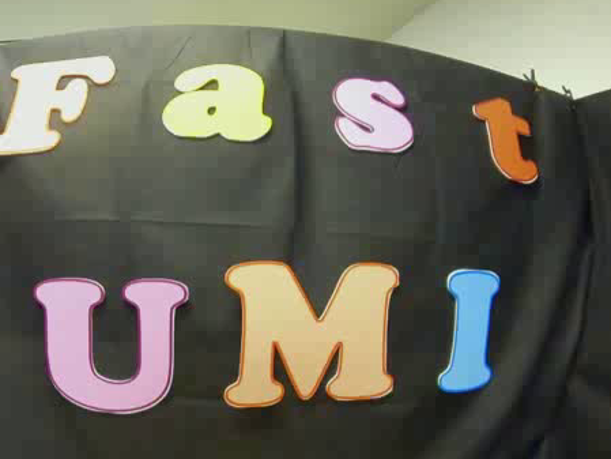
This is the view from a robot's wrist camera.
Question: Estimate the true distance between point (72,455) and point (298,380).
Answer: about 0.478 m

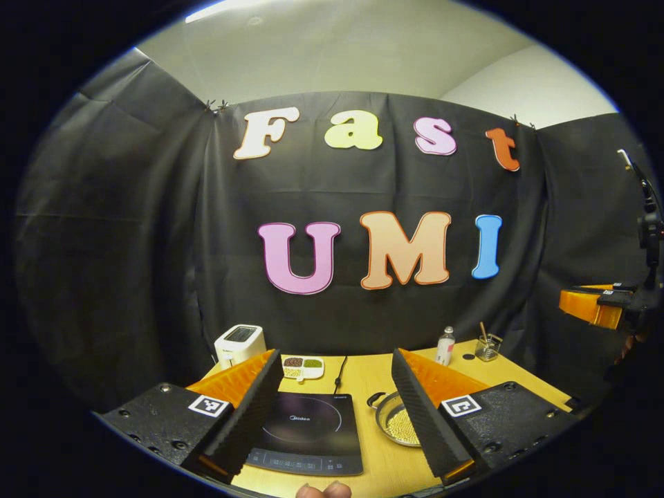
Question: Estimate the true distance between point (345,189) and point (370,135).
Answer: about 0.292 m

